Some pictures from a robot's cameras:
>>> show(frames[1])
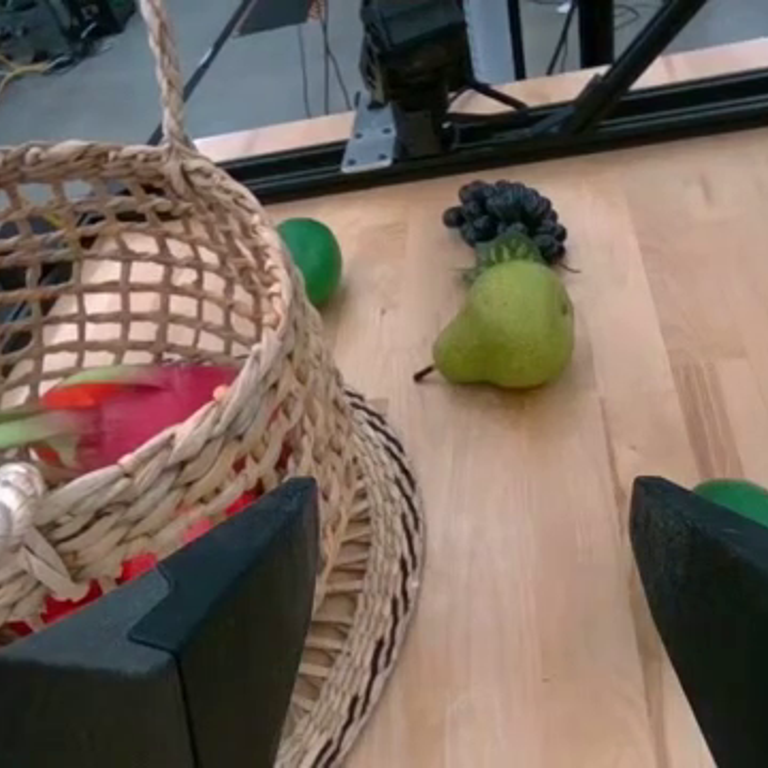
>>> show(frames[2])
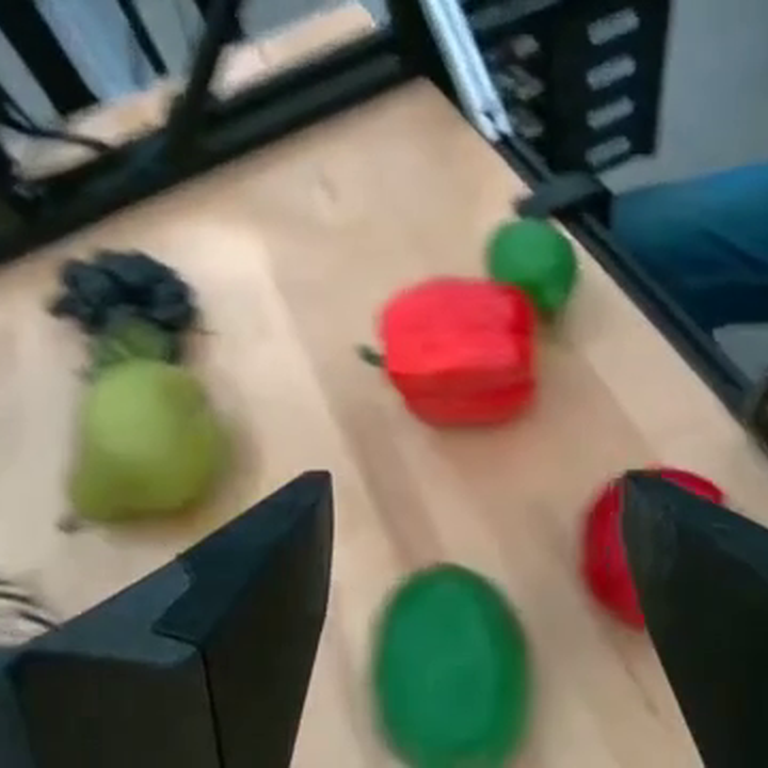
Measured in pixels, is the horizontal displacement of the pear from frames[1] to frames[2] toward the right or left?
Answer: left
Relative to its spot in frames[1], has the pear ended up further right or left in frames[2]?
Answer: left
